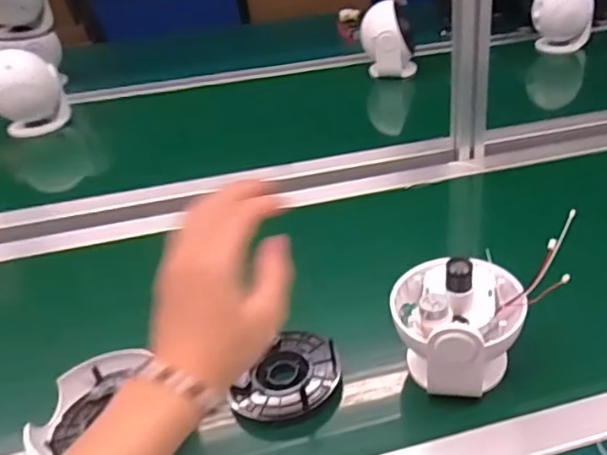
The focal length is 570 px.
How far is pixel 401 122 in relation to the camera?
1.216 metres

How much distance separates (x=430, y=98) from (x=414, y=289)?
79.2cm

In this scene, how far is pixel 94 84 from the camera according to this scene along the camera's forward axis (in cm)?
231.8

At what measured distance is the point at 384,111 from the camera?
120.8 cm

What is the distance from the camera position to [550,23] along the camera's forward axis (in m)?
1.176

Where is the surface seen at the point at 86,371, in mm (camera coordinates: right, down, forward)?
(-187, 128, 543)

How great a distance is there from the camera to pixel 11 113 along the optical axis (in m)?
1.115

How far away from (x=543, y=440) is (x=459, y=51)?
521 mm

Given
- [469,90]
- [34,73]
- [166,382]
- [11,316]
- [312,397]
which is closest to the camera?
[166,382]

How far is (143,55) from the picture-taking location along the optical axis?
2.402 m

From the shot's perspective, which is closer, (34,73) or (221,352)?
(221,352)

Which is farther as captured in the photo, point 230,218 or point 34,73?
point 34,73

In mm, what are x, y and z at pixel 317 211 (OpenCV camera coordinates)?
(34, -31, 1151)

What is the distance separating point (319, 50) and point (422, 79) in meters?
1.327

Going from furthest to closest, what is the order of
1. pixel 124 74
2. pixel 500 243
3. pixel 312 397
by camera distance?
pixel 124 74, pixel 500 243, pixel 312 397

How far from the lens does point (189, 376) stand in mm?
298

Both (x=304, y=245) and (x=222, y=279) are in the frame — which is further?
(x=304, y=245)

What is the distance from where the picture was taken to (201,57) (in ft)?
8.067

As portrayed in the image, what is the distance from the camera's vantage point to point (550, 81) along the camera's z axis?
124.4 centimetres

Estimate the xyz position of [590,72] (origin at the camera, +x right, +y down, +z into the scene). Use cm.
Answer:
(82.8, -45.0, 156.7)

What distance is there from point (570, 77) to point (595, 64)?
42.4cm

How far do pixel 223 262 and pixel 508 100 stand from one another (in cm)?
145.3

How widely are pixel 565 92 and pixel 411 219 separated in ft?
1.594
